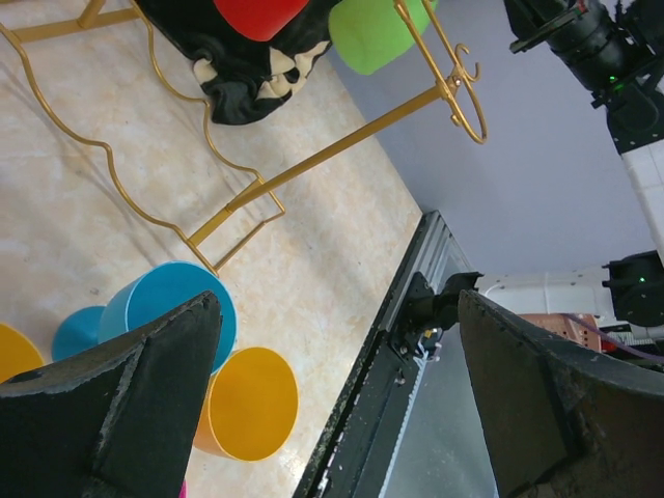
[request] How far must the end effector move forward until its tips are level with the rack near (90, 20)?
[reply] 342 millimetres
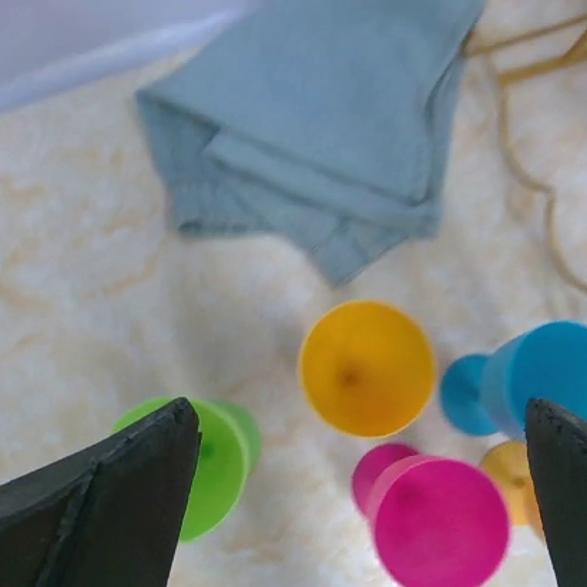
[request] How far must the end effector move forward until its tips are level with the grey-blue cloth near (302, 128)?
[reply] 370 millimetres
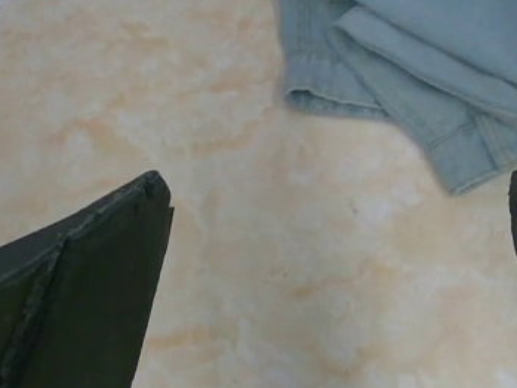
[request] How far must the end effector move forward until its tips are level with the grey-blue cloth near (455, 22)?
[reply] 264 millimetres
